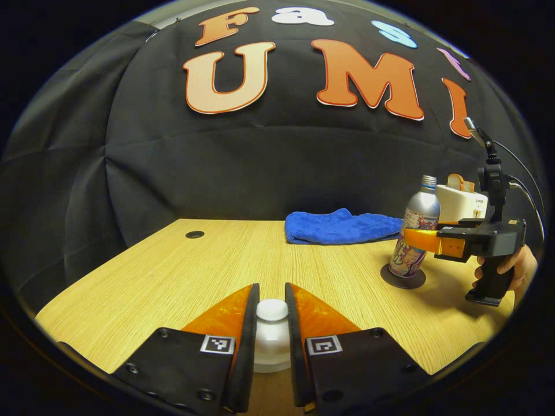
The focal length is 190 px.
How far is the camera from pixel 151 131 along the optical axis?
1.618 ft

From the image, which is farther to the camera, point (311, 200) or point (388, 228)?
point (311, 200)

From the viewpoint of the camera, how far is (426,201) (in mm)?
204

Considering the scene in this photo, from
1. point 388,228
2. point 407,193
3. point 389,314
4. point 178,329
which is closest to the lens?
point 178,329

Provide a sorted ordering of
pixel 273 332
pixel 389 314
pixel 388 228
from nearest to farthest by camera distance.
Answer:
pixel 273 332, pixel 389 314, pixel 388 228

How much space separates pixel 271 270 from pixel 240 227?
26.7cm

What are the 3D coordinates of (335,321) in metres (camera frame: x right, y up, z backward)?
(0.036, -0.078, -0.089)

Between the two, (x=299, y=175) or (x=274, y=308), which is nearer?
(x=274, y=308)

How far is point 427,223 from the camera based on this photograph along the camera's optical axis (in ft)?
0.658

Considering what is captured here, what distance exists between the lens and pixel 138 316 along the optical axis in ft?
0.524

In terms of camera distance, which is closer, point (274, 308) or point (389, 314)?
point (274, 308)

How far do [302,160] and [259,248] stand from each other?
0.314 meters

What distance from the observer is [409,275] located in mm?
247

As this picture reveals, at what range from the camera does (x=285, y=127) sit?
1.635 ft

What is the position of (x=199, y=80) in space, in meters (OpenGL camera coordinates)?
(-0.260, 0.501, -0.448)

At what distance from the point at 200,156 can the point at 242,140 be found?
149 mm

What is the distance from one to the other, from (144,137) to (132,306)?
616 mm

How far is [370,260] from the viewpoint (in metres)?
0.331

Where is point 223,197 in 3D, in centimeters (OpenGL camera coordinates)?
(-17.8, 3.9, -59.2)

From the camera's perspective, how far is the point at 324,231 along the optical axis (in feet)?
1.440

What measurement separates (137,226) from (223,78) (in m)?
0.703

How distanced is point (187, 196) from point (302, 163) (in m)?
0.406

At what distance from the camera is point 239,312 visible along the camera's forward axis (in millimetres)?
101
